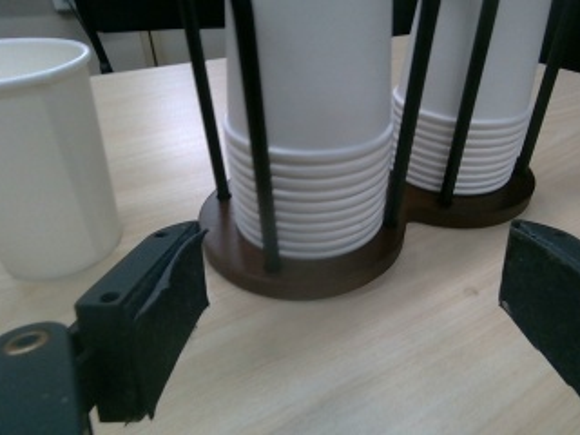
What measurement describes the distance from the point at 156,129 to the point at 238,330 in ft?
0.733

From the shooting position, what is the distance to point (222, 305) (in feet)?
0.566

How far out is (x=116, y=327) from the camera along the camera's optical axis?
0.210 feet

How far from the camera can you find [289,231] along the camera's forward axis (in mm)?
169

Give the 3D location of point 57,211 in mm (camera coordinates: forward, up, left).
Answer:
(169, 3, 97)

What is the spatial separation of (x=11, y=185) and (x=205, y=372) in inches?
4.00

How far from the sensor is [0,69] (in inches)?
7.42

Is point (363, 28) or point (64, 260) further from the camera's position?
point (64, 260)

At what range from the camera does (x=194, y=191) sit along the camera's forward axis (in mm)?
250

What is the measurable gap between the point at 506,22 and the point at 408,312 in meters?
0.136

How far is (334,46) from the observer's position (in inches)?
5.11

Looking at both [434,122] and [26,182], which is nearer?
[26,182]

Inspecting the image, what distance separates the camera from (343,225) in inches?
6.73

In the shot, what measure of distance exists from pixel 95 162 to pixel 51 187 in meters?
0.021

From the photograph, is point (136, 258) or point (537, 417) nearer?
point (136, 258)

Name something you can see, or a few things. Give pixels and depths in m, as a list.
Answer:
- lone cup [22, 153]: 0.149 m

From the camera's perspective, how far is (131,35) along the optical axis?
55.12 inches

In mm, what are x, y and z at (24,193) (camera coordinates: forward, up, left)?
(158, 9, 103)
